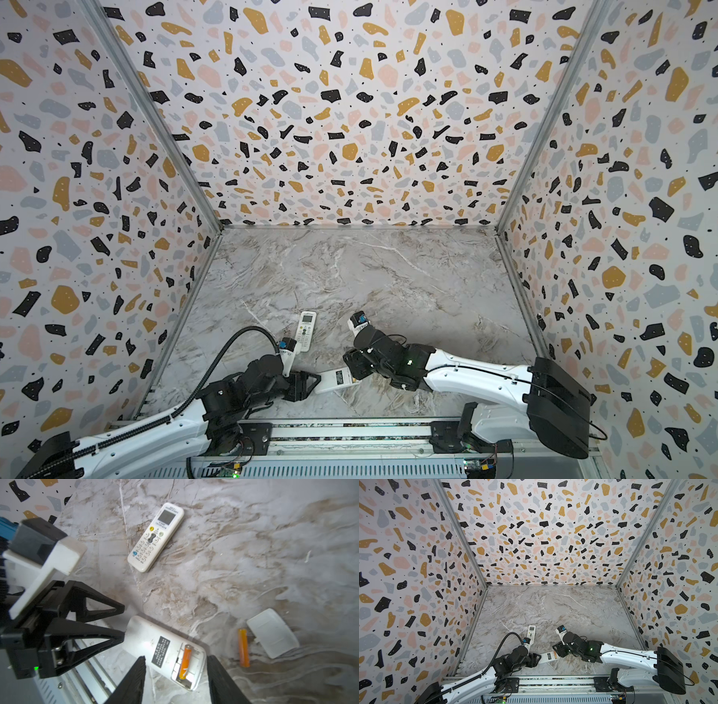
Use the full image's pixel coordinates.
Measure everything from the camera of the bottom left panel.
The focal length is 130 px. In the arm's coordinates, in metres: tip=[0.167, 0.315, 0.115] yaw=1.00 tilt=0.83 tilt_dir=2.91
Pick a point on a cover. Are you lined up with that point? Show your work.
Cover: at (273, 632)
Where the gripper would land if it went straight down: (196, 648)
Gap right in the image: about 0.097 m
Gap up in the image: about 0.019 m
Image right, in the arm's axes = (cos(yaw), sin(yaw)) = (cos(1.00), sin(1.00)) = (0.540, 0.841)
Image up, in the arm's axes = (-sin(yaw), cos(yaw)) = (-0.841, 0.540)
Move = gap right * image right + gap up * image up = 0.097 * (0.540, 0.841) + 0.019 * (-0.841, 0.540) = (0.036, 0.092) m
Target = tip + move = (0.167, 0.315) + (0.036, 0.092) = (0.203, 0.407) m
Length of the move = sqrt(0.036^2 + 0.092^2) = 0.099 m
Lined up (within 0.02 m)? 0.099 >= 0.02, so no
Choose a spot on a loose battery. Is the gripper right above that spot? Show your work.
Loose battery: at (244, 648)
Where the gripper would land if it went straight down: (196, 648)
Gap right in the image: about 0.061 m
Gap up in the image: about 0.002 m
Image right, in the arm's axes = (cos(yaw), sin(yaw)) = (cos(1.00), sin(1.00)) = (0.540, 0.841)
Image up, in the arm's axes = (-sin(yaw), cos(yaw)) = (-0.841, 0.540)
Move = gap right * image right + gap up * image up = 0.061 * (0.540, 0.841) + 0.002 * (-0.841, 0.540) = (0.031, 0.052) m
Target = tip + move = (0.167, 0.315) + (0.031, 0.052) = (0.198, 0.367) m
Length of the move = sqrt(0.031^2 + 0.052^2) = 0.061 m
Lined up (within 0.02 m)? 0.061 >= 0.02, so no
